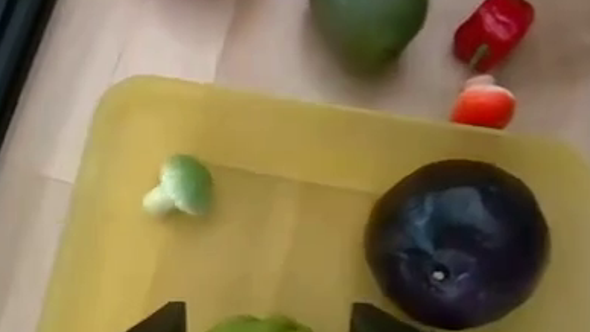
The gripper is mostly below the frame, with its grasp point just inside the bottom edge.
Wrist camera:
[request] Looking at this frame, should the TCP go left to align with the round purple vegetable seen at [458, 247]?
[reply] No.
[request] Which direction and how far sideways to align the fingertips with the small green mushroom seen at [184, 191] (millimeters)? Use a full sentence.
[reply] The lateral move that lines the hand up with the small green mushroom seen at [184, 191] is 31 millimeters to the left.
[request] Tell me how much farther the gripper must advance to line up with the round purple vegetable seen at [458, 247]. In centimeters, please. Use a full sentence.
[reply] Depth-wise, along the approach, the round purple vegetable seen at [458, 247] lies in front of the fingers by 7.0 centimeters.
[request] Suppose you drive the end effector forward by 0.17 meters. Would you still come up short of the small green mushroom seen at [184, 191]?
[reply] No.
